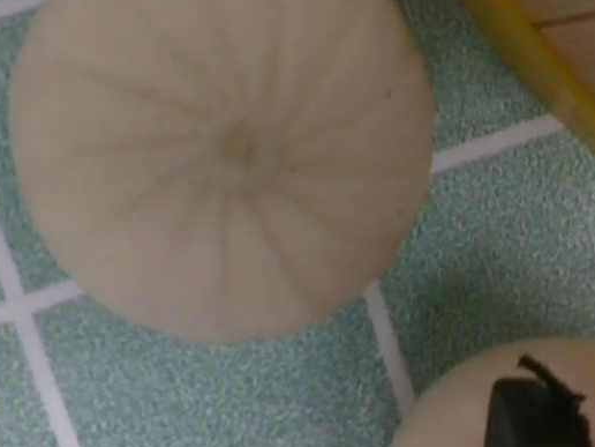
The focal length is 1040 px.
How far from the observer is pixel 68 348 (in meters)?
0.145

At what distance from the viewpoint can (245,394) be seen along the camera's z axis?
150 millimetres

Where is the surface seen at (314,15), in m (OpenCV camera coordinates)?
(0.002, -0.023, 0.113)

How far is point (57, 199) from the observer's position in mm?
118

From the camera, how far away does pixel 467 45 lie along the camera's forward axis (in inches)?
5.91

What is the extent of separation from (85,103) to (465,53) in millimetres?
61

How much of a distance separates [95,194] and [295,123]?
0.079 feet

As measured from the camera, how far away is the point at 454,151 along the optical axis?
151 mm

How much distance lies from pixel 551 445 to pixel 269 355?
0.184ft

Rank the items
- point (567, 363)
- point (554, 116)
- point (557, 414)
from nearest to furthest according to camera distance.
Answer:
point (557, 414) → point (567, 363) → point (554, 116)

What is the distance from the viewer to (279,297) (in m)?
0.122

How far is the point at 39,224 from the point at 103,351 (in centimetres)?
3.1

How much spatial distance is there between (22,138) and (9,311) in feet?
0.110

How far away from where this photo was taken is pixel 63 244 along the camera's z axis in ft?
0.394

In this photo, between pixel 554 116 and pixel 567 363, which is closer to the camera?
pixel 567 363

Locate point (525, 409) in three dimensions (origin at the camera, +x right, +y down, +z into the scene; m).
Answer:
(0.023, 0.019, 0.108)

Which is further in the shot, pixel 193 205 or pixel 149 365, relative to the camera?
pixel 149 365

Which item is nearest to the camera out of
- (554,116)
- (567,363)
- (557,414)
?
(557,414)

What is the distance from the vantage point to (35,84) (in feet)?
0.386

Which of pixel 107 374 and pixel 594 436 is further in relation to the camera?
pixel 107 374

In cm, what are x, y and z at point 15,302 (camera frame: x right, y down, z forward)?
(-3.9, 1.1, 14.3)

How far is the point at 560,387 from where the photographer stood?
0.113m

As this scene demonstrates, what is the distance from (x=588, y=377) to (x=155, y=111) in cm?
6.2
